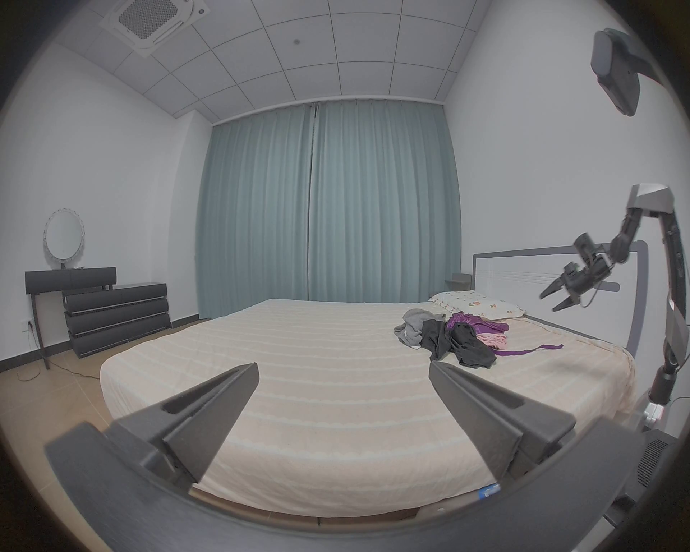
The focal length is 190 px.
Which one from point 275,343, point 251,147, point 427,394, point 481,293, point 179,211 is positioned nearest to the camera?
point 427,394

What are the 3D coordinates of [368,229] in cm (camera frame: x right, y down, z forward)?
(25.1, -48.8, 191.4)

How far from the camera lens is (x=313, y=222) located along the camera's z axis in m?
1.952

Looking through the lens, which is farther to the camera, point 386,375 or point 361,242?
point 361,242

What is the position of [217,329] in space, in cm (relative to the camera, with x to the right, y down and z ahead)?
(-65.3, 27.4, 82.7)

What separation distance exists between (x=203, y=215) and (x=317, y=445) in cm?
279.9

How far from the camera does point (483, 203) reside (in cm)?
138.0

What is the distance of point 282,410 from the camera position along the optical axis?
35.5cm

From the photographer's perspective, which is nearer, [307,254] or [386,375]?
[386,375]

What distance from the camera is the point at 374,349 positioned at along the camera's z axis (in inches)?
27.55

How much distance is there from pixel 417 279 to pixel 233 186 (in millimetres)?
2494

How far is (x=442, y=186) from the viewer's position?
5.990 feet

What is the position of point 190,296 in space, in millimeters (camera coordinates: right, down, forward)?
(-2052, 272, 2036)

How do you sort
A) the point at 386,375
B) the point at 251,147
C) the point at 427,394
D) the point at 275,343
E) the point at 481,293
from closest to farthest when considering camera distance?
the point at 427,394 → the point at 386,375 → the point at 275,343 → the point at 481,293 → the point at 251,147

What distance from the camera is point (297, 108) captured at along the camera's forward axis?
189.5 cm

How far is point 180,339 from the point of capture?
633 mm

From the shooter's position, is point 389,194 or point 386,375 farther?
point 389,194

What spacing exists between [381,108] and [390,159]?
78.0 cm

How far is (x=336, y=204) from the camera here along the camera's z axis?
192.3 centimetres

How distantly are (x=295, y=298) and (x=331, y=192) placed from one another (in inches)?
48.34

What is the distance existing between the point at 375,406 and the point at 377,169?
6.955 ft

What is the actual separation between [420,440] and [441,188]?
2.239 metres

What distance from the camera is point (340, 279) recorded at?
77.34 inches
